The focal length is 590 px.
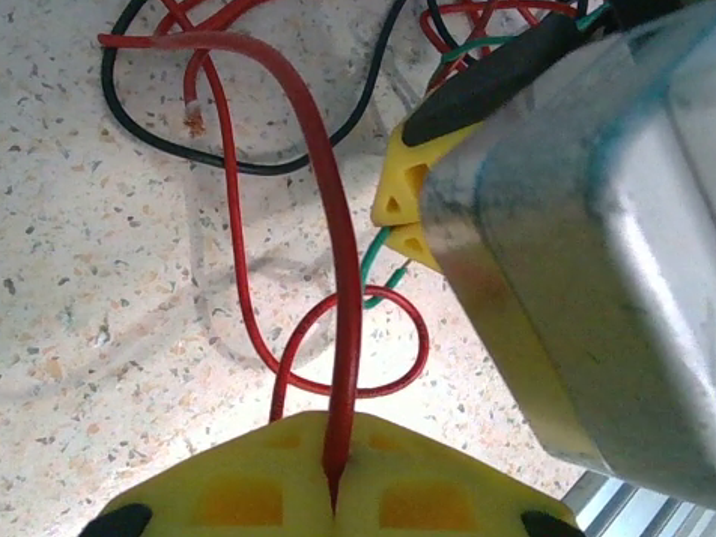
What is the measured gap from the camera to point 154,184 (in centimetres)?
16.4

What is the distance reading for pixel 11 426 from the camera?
0.147 meters

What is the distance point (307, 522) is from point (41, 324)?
117 mm

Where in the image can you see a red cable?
[321, 143]

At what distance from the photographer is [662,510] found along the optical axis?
0.300m

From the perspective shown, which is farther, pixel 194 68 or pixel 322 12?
pixel 322 12

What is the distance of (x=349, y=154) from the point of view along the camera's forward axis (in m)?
0.200

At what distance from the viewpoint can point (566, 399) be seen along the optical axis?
0.063 meters

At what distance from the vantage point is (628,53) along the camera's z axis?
0.061m

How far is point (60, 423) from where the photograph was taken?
0.503ft

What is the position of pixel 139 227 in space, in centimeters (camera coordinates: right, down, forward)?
(-6.2, -1.2, 16.3)

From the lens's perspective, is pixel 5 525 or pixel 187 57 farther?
pixel 187 57

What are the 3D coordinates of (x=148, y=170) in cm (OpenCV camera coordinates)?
(-6.0, -2.8, 16.3)

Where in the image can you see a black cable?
(149,139)

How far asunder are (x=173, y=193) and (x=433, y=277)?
0.100 m

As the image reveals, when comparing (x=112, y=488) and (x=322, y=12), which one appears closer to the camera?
(x=112, y=488)

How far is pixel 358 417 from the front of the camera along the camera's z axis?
90mm

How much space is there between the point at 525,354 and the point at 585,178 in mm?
23

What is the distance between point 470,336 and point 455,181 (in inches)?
7.04
